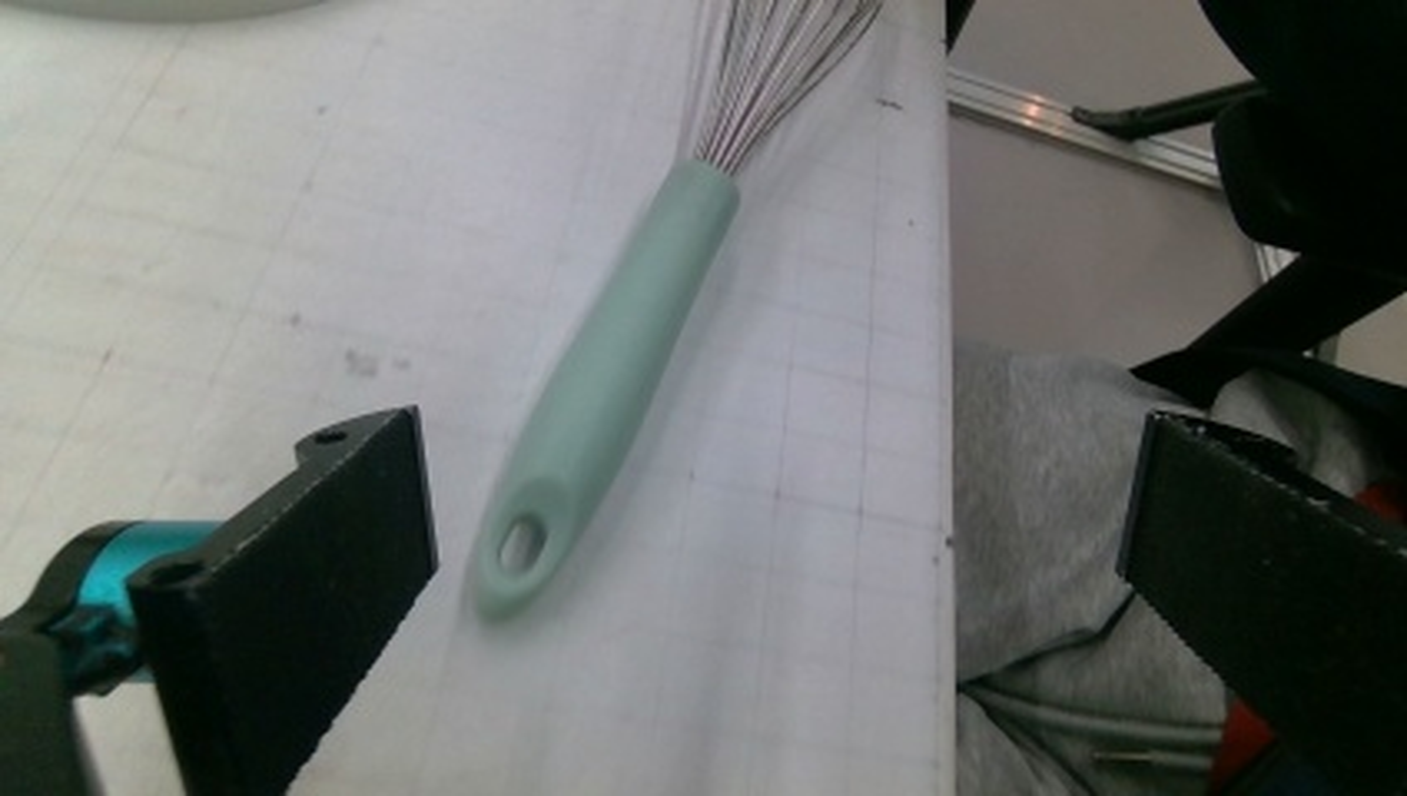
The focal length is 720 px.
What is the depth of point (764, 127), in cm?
24.4
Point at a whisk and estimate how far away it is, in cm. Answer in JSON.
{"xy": [788, 38], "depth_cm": 26.3}
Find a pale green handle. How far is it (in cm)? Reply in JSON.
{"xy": [582, 422], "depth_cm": 16.5}
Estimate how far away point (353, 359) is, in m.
0.18
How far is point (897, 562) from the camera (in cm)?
19.2
